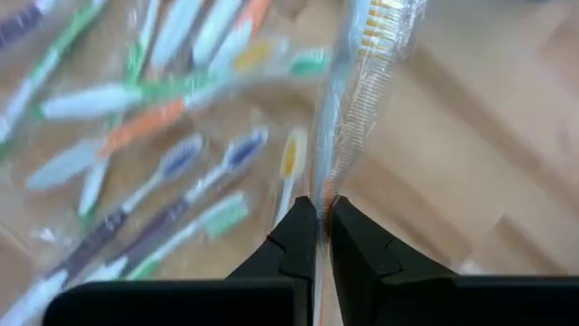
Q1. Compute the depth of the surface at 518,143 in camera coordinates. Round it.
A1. 0.20 metres.

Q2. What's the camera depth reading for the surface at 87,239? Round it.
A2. Its depth is about 0.20 metres.

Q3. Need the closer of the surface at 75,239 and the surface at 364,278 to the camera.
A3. It's the surface at 364,278.

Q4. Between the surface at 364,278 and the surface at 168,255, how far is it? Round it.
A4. I'd say 0.16 metres.

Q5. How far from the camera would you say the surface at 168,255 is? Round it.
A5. Roughly 0.20 metres from the viewpoint.

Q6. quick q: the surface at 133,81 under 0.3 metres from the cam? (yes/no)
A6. yes

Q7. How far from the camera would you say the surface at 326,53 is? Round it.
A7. Around 0.20 metres.

